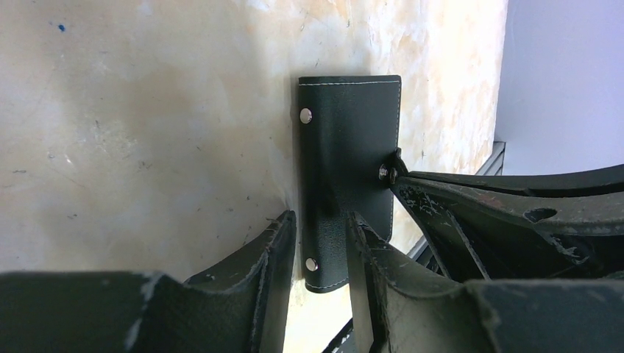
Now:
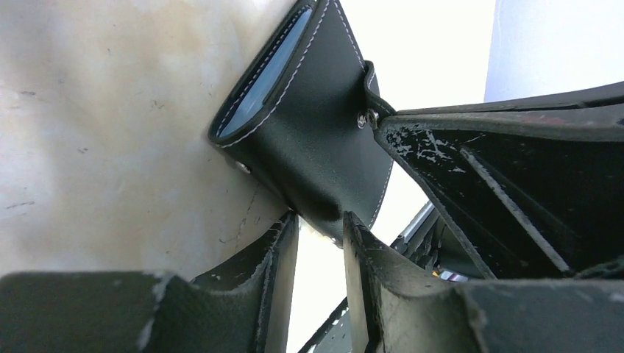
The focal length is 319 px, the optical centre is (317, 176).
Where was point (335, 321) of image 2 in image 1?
[335, 348]
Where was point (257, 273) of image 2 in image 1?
on the gripper
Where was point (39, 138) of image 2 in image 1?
[30, 211]
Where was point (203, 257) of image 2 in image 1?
hidden
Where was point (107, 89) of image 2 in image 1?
[95, 157]
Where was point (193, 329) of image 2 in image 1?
on the gripper
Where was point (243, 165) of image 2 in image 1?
moved
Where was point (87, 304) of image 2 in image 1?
on the gripper
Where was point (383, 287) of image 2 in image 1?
on the gripper
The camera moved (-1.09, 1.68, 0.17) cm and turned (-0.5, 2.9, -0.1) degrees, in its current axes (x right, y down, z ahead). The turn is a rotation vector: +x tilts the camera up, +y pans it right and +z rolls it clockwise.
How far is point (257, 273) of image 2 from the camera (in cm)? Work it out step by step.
Same point in image 1: it moves with the camera, so can't triangulate
Estimated depth ~ 7.7 cm
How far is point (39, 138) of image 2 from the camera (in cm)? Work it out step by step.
Same point in image 1: (30, 211)
Lens distortion: small
With the camera's turn undone = (30, 211) rotated by (0.5, -2.9, 0.1) degrees = (0, 209)
Shift in y = 209 - 138 = 71 px
Pixels from centre = 209 - 176 = 33 px
Depth = (focal length * move down - pixels from centre * move ahead) / shift = (319 * 1.68 - 33 * 0.17) / 71 = (535.92 - 5.61) / 71 = 530.31 / 71 = 7.5 cm
